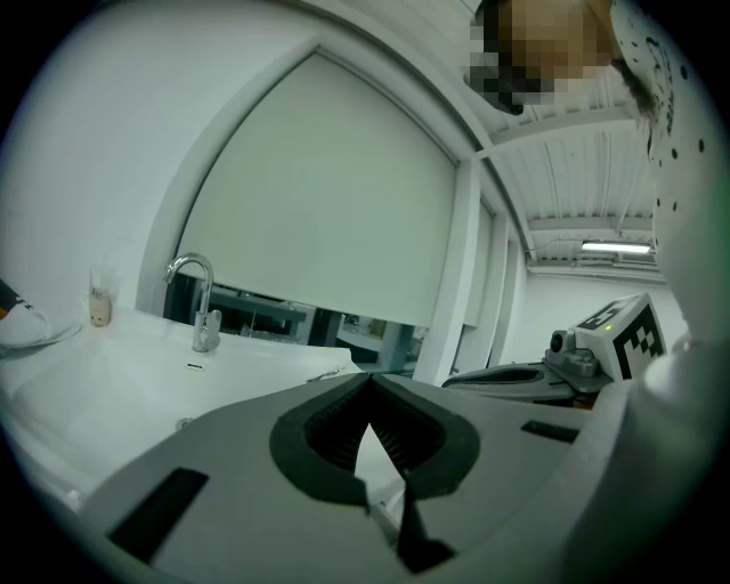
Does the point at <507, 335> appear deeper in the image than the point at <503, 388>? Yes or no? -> yes
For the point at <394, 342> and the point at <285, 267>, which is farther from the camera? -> the point at <394, 342>
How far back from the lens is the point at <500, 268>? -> ~178.9 centimetres
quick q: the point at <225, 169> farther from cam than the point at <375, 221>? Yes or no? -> no
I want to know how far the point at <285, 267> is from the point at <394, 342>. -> ~121.0 centimetres
